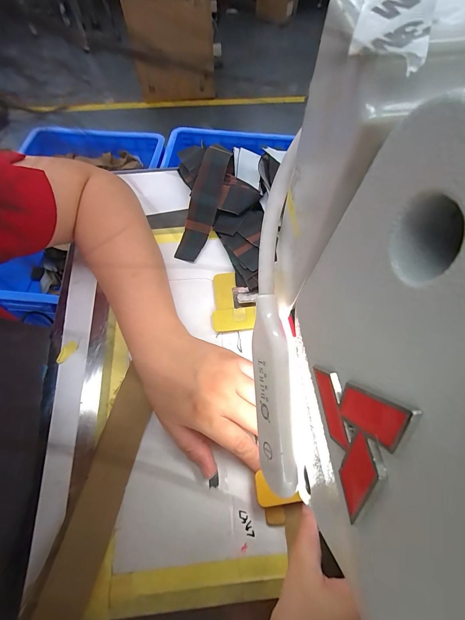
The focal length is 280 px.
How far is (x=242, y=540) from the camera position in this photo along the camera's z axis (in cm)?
21.9

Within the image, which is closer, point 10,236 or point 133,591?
point 133,591

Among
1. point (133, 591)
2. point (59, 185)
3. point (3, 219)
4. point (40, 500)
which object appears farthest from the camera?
point (59, 185)

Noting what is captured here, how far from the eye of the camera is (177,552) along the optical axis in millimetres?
217

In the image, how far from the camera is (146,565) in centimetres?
21.3

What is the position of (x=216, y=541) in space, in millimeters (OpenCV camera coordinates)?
(-13, 184, 220)

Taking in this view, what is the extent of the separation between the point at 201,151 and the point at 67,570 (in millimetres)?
454

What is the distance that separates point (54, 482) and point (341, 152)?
0.308m

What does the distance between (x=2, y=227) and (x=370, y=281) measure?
1.016 feet

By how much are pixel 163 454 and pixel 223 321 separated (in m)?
0.136

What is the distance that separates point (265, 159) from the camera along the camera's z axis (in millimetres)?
364

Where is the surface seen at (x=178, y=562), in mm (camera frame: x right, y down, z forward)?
(-41, 195, 213)

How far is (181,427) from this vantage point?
232mm

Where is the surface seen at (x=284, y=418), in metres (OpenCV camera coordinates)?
(0.027, 0.056, 0.143)

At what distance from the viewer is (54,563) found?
0.208m

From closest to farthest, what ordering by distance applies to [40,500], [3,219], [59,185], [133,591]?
[133,591] → [40,500] → [3,219] → [59,185]

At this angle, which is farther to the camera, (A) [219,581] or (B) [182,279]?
(B) [182,279]

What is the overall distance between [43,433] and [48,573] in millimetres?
100

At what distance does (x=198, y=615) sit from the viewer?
197 mm

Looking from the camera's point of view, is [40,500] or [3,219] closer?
[40,500]

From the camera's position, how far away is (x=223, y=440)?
21.3 cm

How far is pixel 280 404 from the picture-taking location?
14.3 cm

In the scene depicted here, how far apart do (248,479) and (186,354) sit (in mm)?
118
